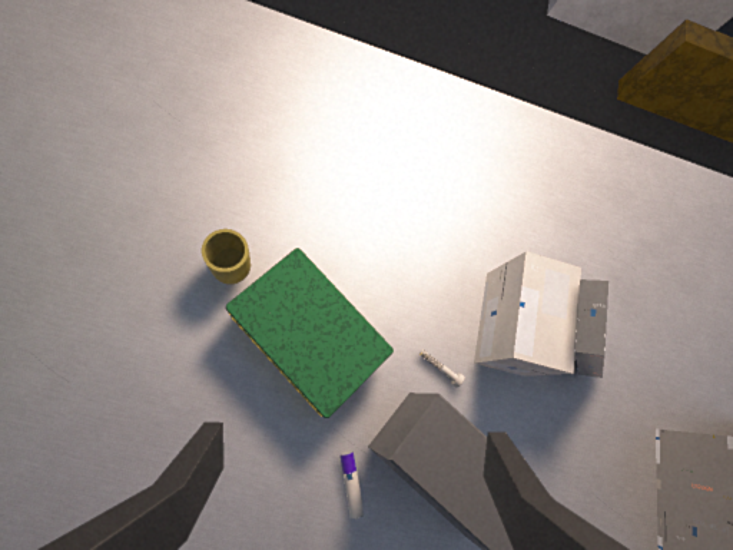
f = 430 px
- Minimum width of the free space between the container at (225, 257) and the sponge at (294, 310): 1.5 cm
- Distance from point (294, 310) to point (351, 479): 13.1 cm
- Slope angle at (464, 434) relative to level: 0 deg
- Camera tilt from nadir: 19 deg
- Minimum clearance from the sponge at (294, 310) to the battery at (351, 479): 3.1 cm
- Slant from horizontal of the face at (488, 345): 90 deg
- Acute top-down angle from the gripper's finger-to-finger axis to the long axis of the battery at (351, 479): 77 deg
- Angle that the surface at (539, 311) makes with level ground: 0 deg
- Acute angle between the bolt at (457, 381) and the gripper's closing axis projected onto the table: 34 deg
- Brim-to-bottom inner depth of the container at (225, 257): 3.7 cm
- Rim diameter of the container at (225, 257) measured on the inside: 2.8 cm
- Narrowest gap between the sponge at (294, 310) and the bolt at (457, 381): 3.1 cm
